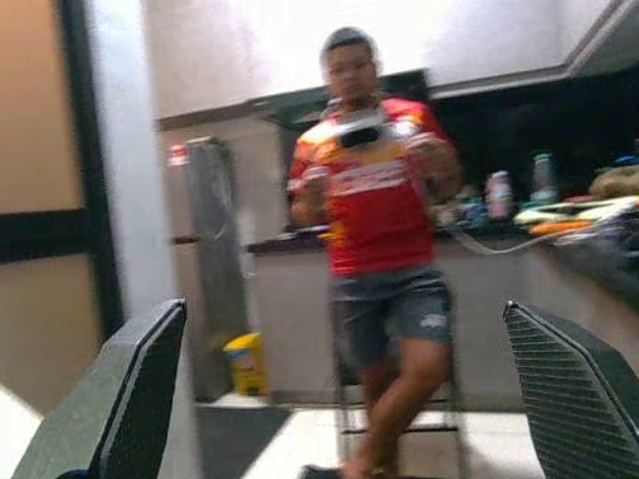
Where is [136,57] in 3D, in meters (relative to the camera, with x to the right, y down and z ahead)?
(-0.401, -0.400, 1.113)

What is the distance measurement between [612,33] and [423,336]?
952 millimetres

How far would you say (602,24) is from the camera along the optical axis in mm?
1413

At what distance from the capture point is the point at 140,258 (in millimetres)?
1075

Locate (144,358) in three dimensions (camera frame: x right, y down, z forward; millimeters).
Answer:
(-29, 20, 83)

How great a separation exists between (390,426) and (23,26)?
116.2 centimetres

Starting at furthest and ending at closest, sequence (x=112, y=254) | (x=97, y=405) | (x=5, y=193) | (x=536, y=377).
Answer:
1. (x=112, y=254)
2. (x=5, y=193)
3. (x=536, y=377)
4. (x=97, y=405)

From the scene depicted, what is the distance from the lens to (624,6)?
49.83 inches

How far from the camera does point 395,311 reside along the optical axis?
1.333 meters

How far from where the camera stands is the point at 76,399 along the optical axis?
75 millimetres

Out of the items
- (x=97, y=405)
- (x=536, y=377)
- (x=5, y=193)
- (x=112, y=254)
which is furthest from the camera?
(x=112, y=254)

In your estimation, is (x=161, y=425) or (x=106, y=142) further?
(x=106, y=142)

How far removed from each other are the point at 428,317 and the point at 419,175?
1.197ft

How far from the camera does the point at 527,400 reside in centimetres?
10.9

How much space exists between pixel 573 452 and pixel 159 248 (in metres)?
1.125

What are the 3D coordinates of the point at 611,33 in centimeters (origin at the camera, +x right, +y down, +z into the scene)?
(77.7, -54.8, 140.7)

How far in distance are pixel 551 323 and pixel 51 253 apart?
963 mm

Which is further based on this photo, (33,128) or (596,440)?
(33,128)

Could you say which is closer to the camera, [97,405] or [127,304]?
[97,405]

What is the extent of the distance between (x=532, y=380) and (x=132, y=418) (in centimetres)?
7.8

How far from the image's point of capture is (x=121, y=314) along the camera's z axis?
3.257 ft

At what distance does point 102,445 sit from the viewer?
0.226 feet

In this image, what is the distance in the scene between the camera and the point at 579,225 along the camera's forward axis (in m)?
1.359
